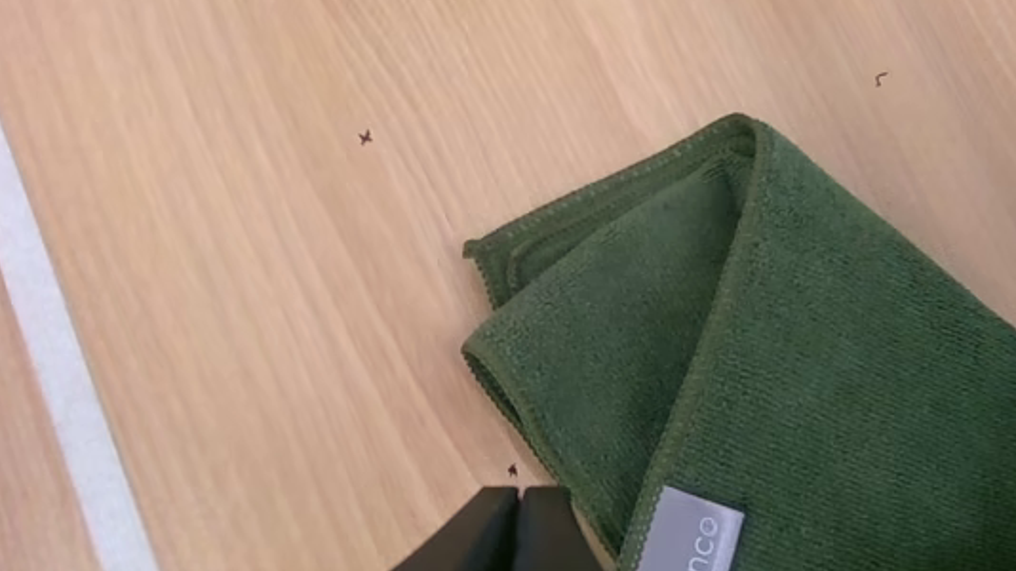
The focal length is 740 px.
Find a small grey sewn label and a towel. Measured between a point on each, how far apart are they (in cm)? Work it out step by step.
Small grey sewn label: pixel (689, 549), depth ≈ 21.0 cm
Towel: pixel (714, 330), depth ≈ 22.6 cm
Gap across the image ≈ 6.3 cm
Depth gap = 22.6 - 21.0 = 1.6 cm
Distance = sqrt(gap across the image^2 + depth gap^2) = sqrt(6.3^2 + 1.6^2) = 6.5 cm
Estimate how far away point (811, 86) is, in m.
0.306
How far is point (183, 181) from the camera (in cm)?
22.9
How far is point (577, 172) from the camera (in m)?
0.267
